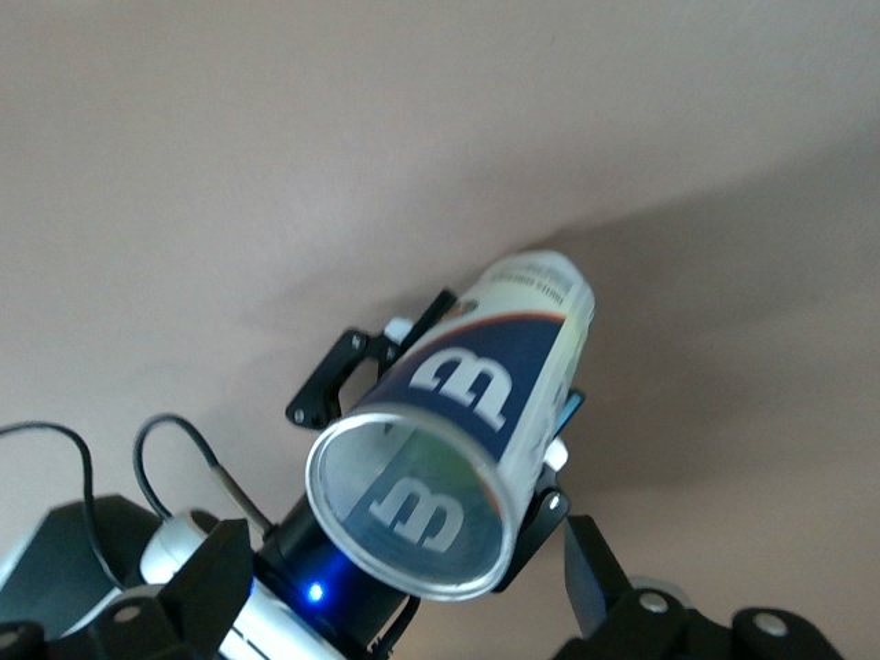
Ignoring left-right and up-down, how far ahead of the fingers along the approach axis is the can at (420, 480)? 44mm
